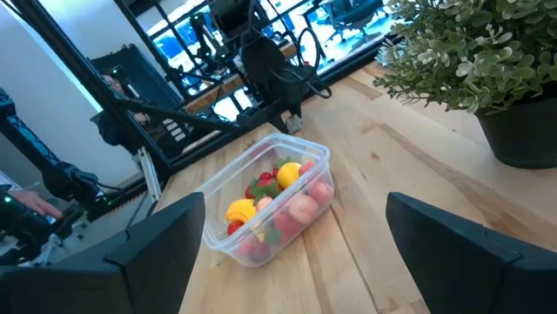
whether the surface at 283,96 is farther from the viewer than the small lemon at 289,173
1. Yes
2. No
1
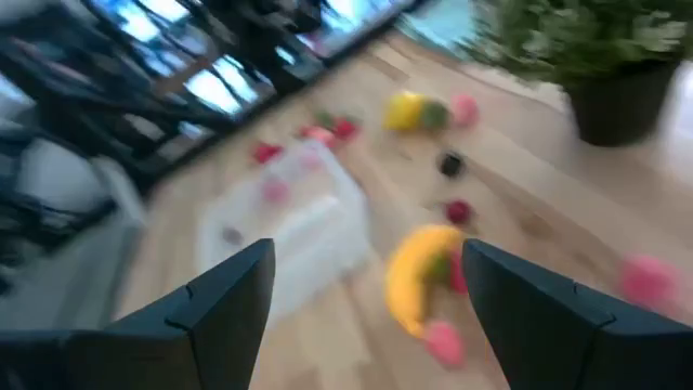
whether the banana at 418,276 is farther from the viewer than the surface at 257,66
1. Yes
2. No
2
